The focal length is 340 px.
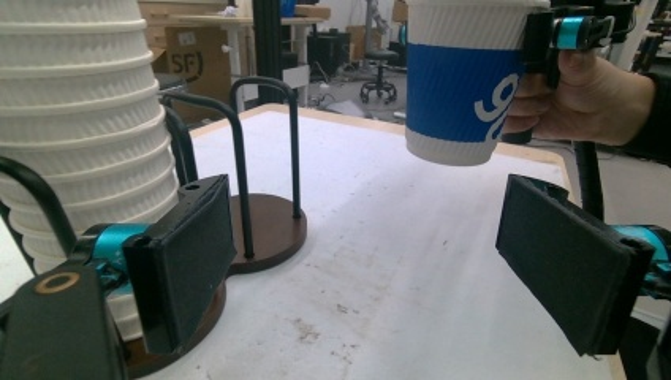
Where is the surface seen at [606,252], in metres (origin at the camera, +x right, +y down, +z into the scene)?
(0.051, 0.012, 0.064)

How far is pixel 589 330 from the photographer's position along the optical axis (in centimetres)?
6.8

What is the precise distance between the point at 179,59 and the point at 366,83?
1.853m

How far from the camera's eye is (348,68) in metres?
3.958

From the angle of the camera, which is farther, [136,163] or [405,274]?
[405,274]

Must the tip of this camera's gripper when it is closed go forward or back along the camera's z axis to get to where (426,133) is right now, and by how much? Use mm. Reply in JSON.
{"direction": "forward", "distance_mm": 96}

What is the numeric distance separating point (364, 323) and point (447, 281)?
0.264 feet

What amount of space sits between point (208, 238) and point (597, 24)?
211mm

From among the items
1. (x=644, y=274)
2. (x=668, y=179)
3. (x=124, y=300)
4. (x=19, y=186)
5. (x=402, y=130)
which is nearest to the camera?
(x=644, y=274)

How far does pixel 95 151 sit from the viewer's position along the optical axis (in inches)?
5.86

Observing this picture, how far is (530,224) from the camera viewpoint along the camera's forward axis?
0.292 feet

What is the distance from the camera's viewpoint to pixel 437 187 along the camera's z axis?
41.0 centimetres

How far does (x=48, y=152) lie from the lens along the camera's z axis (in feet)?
0.462

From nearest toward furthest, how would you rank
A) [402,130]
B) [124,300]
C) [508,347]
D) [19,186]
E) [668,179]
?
[19,186] → [124,300] → [508,347] → [402,130] → [668,179]

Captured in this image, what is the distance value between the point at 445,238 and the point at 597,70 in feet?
0.563

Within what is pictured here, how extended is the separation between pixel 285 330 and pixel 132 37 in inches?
7.21

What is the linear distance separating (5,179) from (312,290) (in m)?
0.182

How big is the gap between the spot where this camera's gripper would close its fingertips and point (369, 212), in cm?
24.1

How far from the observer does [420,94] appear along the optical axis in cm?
20.4

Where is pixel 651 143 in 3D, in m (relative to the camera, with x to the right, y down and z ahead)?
(0.266, -0.039, 0.287)

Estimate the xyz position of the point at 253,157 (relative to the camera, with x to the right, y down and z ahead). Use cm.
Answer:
(-11.0, -4.4, 46.3)

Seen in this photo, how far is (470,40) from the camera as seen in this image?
175 mm

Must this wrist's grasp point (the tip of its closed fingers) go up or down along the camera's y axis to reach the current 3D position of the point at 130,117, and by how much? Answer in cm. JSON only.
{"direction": "up", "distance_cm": 4.1}

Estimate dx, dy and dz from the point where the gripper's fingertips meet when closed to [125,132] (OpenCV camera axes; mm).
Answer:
(-105, -34, 41)

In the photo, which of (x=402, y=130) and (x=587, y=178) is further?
(x=402, y=130)

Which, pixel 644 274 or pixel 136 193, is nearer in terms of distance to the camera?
pixel 644 274

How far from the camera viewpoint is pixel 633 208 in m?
1.813
